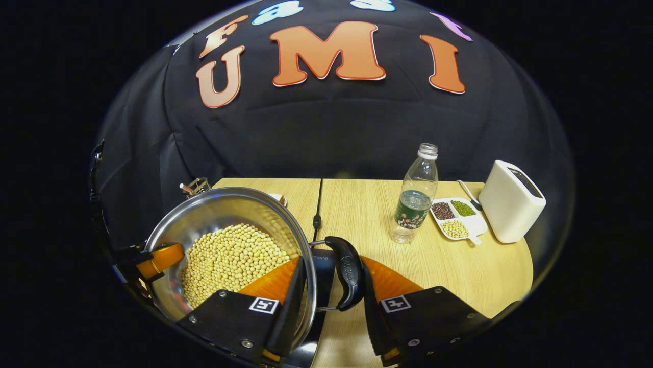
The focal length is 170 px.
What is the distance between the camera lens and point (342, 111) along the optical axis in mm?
485

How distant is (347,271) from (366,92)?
562 mm

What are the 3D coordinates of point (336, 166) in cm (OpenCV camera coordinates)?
(5.0, -14.5, 63.6)

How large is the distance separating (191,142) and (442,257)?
959 millimetres

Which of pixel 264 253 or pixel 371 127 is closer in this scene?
pixel 264 253

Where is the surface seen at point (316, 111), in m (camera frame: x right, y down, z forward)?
(-0.025, -0.336, 0.495)

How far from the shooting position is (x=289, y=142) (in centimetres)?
58.5

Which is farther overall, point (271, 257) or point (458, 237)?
point (458, 237)

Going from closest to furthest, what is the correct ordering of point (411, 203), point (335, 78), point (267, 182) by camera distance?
point (411, 203) → point (335, 78) → point (267, 182)

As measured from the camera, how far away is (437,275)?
0.239 m

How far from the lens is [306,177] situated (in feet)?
2.255

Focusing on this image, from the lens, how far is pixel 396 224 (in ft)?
1.015

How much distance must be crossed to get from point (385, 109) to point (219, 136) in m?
0.647

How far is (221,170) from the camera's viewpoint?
0.670m

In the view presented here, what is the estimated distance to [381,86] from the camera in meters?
0.402

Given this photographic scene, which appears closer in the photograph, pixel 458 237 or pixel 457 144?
pixel 458 237

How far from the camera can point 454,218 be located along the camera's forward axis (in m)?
0.345

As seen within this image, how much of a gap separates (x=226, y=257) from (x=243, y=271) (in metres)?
0.036

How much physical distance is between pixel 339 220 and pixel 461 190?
0.468 metres

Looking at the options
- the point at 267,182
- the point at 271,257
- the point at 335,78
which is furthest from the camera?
the point at 267,182

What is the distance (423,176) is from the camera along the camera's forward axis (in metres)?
0.222

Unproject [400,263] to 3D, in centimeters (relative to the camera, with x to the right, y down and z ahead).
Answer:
(15.1, 14.2, 28.5)

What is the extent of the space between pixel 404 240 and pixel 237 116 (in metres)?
0.713
